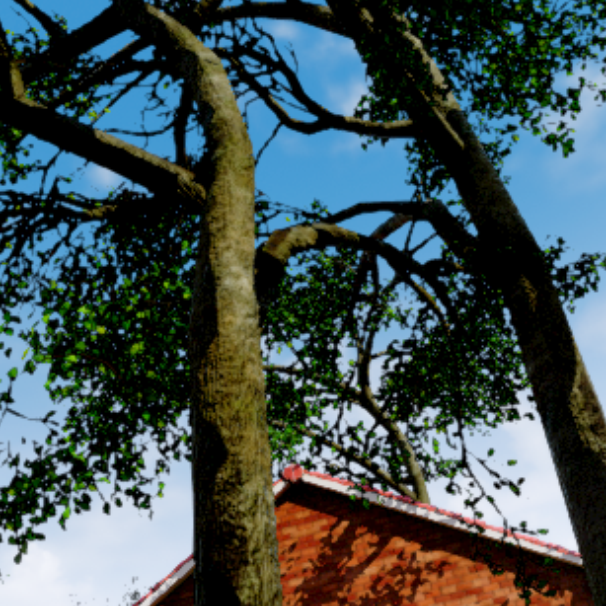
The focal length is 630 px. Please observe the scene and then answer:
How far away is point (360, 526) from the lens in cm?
1255

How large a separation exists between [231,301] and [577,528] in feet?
19.2

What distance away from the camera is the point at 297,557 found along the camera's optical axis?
1249 cm

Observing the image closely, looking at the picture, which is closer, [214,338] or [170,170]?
[214,338]

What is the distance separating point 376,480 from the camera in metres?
36.6

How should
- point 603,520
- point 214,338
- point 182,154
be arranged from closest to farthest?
point 214,338
point 603,520
point 182,154

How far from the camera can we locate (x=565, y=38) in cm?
1766

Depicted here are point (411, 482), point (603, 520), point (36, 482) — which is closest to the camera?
point (36, 482)

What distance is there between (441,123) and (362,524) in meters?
7.82

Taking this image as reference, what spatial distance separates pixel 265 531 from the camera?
9.42 feet

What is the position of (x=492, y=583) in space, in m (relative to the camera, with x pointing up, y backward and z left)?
(-5.24, -11.48, -3.57)

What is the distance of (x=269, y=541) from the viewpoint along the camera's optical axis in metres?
2.87

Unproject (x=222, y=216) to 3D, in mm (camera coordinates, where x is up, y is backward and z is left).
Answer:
(542, -4015, 492)

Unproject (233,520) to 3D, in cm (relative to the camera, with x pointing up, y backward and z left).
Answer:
(-98, -285, 30)

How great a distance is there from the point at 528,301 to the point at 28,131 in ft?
20.8

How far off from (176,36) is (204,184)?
187 cm

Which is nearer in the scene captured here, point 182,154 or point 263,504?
point 263,504

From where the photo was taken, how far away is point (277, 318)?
2163cm

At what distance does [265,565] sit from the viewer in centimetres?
278

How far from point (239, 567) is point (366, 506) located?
4710 millimetres

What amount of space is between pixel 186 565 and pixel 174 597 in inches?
26.3

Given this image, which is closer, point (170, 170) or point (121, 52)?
point (170, 170)

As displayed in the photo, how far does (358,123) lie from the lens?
433 inches
